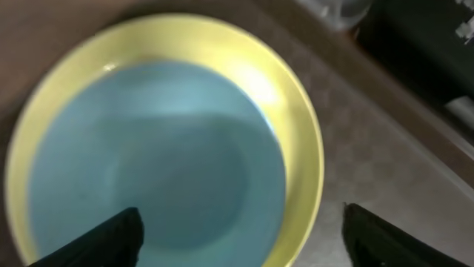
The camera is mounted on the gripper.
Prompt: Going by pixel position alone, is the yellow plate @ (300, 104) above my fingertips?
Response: Yes.

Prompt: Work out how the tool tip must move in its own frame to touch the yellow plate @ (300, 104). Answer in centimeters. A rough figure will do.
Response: Move 4 centimeters to the right, 2 centimeters up and 7 centimeters forward.

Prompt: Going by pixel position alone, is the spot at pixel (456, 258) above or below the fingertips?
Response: The spot at pixel (456, 258) appears below the fingertips in the picture.

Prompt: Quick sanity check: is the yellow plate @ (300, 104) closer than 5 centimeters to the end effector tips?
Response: no

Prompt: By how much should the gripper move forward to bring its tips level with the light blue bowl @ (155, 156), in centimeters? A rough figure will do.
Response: 7 centimeters in the pointing direction.

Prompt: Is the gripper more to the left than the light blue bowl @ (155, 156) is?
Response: no

